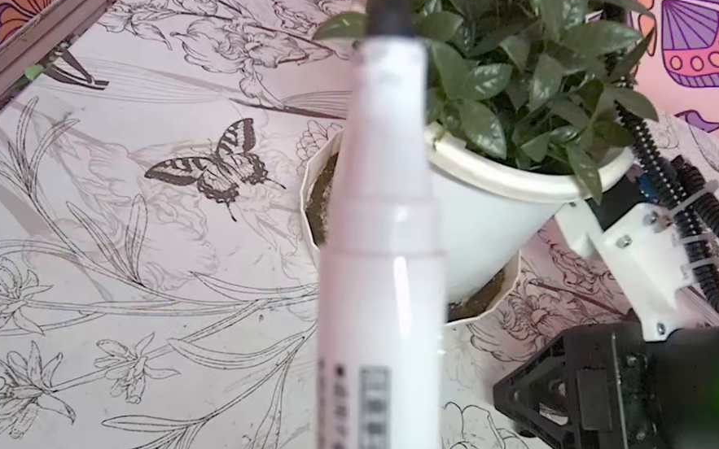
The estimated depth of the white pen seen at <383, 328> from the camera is 5.3cm.
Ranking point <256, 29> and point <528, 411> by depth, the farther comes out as point <256, 29>.
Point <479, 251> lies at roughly 30.9cm from the camera.
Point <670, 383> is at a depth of 24.3cm.
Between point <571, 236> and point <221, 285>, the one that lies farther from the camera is point <221, 285>.
